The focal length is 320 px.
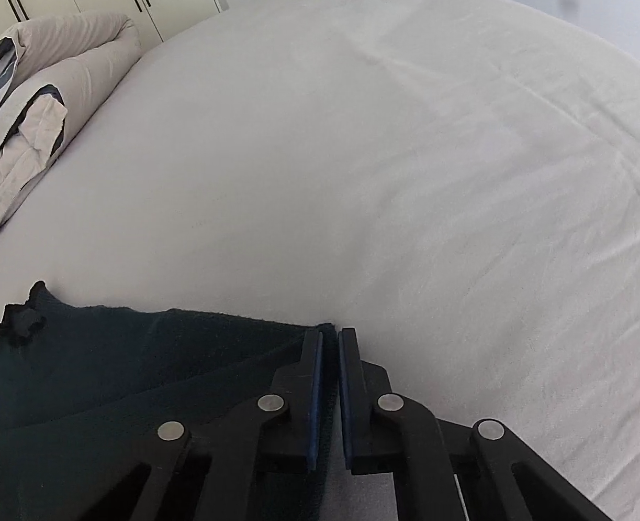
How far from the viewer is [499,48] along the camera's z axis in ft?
0.74

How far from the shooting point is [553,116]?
158 millimetres

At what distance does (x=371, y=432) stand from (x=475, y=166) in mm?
147

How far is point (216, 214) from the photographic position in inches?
7.83

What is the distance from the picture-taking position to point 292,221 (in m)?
0.17

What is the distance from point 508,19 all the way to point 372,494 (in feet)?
1.53

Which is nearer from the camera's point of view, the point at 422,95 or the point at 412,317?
the point at 412,317

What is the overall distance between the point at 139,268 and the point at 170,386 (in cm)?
9.9

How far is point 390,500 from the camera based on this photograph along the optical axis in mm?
89

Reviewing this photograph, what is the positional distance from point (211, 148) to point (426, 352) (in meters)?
0.23

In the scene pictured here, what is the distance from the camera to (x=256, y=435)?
63mm

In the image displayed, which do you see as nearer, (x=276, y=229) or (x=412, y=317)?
(x=412, y=317)

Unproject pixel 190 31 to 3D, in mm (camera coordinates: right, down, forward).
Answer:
(-411, -707, 762)

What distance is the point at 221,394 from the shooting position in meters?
0.12

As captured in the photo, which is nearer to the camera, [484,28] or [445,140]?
[445,140]

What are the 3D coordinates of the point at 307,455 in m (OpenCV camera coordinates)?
(-0.003, 0.042, 0.061)

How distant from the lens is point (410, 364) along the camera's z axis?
11.6 cm
